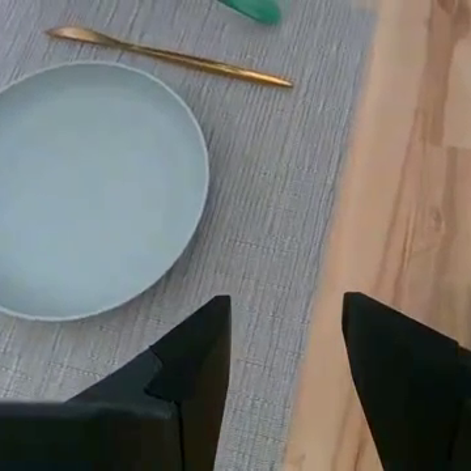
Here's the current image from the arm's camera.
| jaw tips to the gold spoon forward along the gripper's axis (inches) | 12 |
| horizontal and vertical TCP correction for the gold spoon (inches) | left: 6, up: 4 |
| the plate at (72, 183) offset from the fingertips along pointing direction (inches) | 9 |
